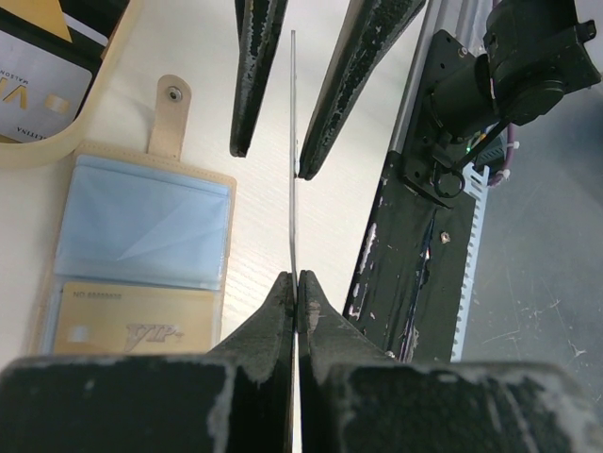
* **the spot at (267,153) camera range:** 31 centimeters
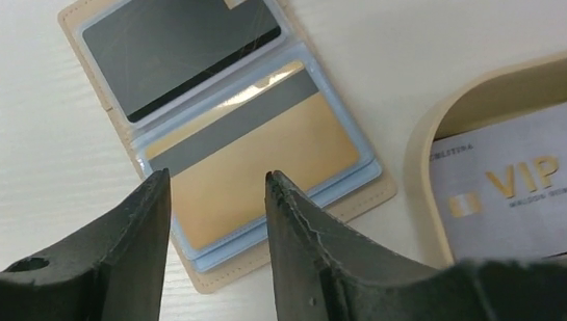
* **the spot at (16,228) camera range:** 22 centimeters
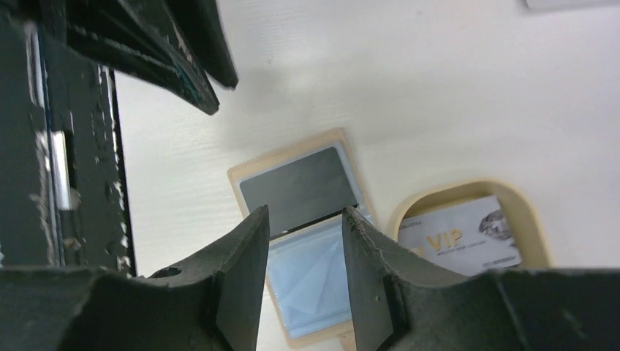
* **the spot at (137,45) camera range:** 16 centimeters
